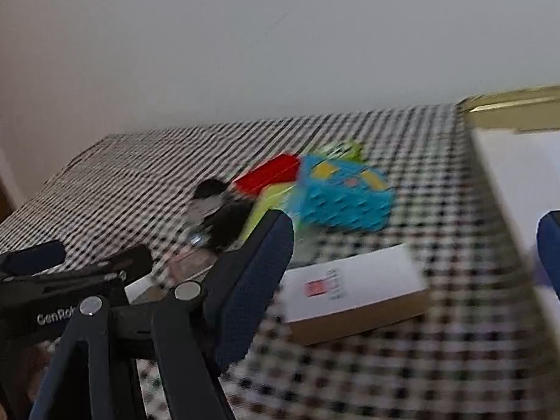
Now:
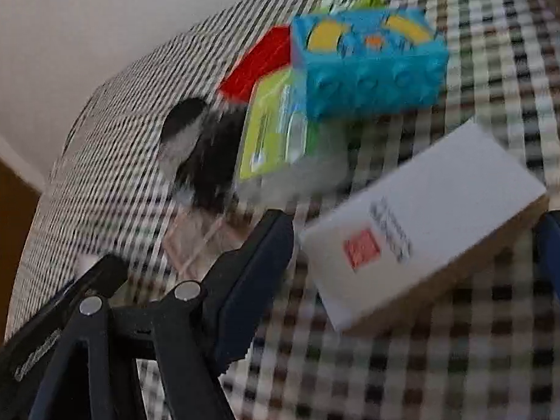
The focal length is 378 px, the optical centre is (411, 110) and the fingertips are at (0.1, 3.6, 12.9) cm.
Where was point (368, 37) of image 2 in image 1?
[348, 179]
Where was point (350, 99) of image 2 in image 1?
[328, 211]
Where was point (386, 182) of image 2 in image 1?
[339, 261]
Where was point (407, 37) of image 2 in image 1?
[371, 185]
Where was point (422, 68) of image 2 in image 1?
[376, 205]
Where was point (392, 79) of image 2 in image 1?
[356, 206]
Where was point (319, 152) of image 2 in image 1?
[301, 237]
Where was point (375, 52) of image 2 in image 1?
[349, 188]
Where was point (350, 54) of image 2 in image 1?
[335, 184]
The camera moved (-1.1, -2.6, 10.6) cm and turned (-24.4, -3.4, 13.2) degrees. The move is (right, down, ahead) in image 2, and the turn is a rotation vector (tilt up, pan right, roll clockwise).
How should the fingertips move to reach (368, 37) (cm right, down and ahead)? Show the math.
Match in image 1: (348, 179)
Lens distortion: too large to triangulate
Depth by eye ≈ 15.7 cm
Right of the camera = (x − centre x) × depth ÷ focal length = (368 − 411) × 15.7 ÷ 378 = -1.8 cm
Down from the camera = (y − centre y) × depth ÷ focal length = (37 − 110) × 15.7 ÷ 378 = -3.0 cm
From the fingertips = (right, down, depth) − fingertips = (-1.8, -3.0, 15.7) − (0.1, 3.6, 12.9) = (-1.9, -6.6, 2.8) cm
Between the fingers? no
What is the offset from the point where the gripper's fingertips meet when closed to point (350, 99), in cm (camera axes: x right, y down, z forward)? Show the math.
Match in image 1: (328, 211)
Lens distortion: too large to triangulate
Depth by eye ≈ 15.2 cm
Right of the camera = (x − centre x) × depth ÷ focal length = (350 − 411) × 15.2 ÷ 378 = -2.5 cm
Down from the camera = (y − centre y) × depth ÷ focal length = (99 − 110) × 15.2 ÷ 378 = -0.4 cm
From the fingertips = (right, down, depth) − fingertips = (-2.5, -0.4, 15.2) − (0.1, 3.6, 12.9) = (-2.6, -4.0, 2.3) cm
Between the fingers? no
